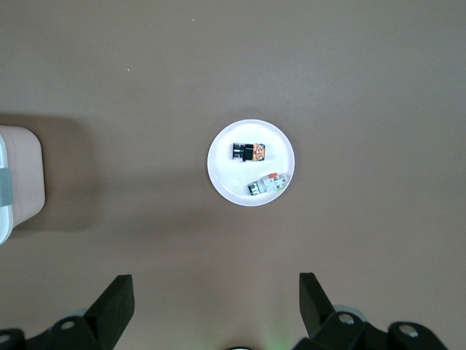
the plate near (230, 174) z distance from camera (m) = 0.618
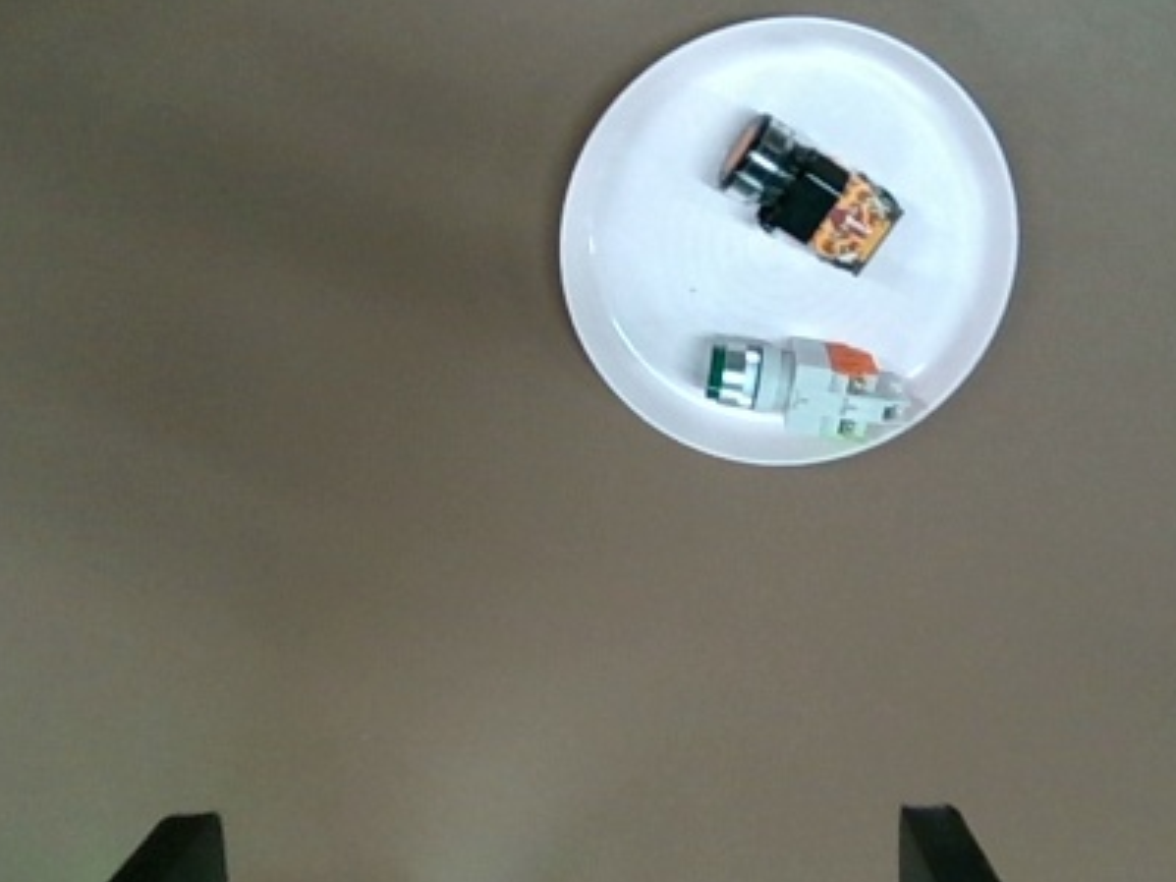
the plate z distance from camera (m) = 0.484
